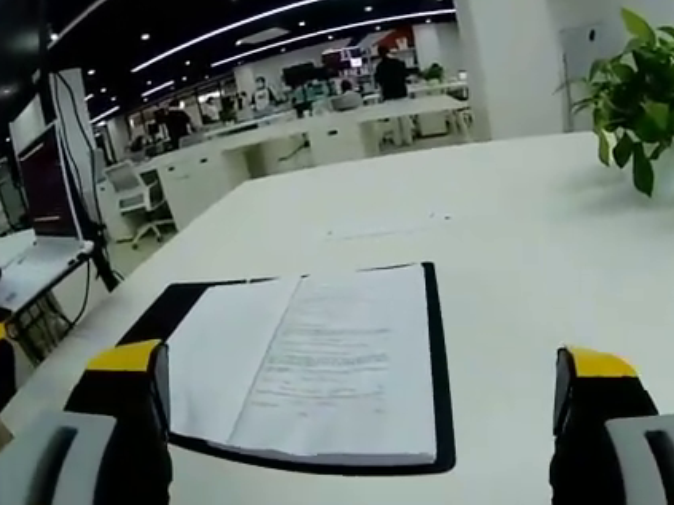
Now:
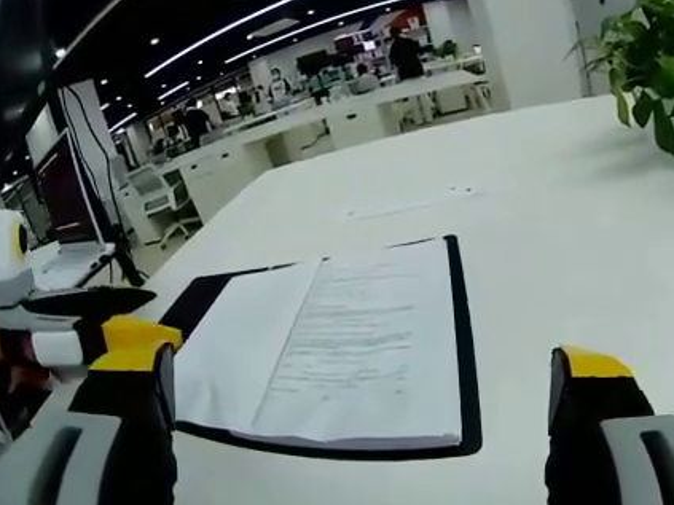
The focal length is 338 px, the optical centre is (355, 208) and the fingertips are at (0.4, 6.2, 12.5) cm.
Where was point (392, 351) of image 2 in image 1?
[370, 371]
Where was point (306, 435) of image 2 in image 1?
[285, 449]
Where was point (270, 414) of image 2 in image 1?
[248, 427]
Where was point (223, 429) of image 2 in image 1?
[201, 439]
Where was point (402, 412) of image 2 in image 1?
[380, 430]
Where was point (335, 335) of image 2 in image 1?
[313, 353]
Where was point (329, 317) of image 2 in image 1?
[307, 335]
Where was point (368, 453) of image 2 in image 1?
[346, 468]
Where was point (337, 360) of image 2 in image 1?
[315, 378]
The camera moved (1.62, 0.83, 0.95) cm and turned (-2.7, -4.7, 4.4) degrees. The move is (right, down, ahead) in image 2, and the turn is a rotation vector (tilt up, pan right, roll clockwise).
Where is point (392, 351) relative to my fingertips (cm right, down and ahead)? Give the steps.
Match in image 1: (370, 371)
Lens distortion: large, but it has little effect on this depth
Corrected for the turn = (370, 371) rotated by (2.7, 4.7, -4.4) degrees = (409, 350)
Disparity in x = 409 - 392 = 17 px
Pixels from centre = 409 - 355 = 54 px
Depth = (focal length × move right - pixels from centre × move ahead) / disparity = (338 × 1.62 - 54 × 0.95) / 17 = (547.56 - 51.3) / 17 = 496.26 / 17 = 29.2 cm
Right of the camera ≈ 3.5 cm
Down from the camera ≈ 13.3 cm
Offset = (right, down, depth) - fingertips = (3.5, 13.3, 29.2) - (0.4, 6.2, 12.5) = (3.1, 7.1, 16.7) cm
Between the fingers? no
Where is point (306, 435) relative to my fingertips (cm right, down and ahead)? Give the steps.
Match in image 1: (285, 449)
Lens distortion: too large to triangulate
Depth by eye ≈ 23.2 cm
Right of the camera ≈ -4.0 cm
Down from the camera ≈ 18.9 cm
Offset = (right, down, depth) - fingertips = (-4.0, 18.9, 23.2) - (0.4, 6.2, 12.5) = (-4.4, 12.7, 10.7) cm
Between the fingers? no
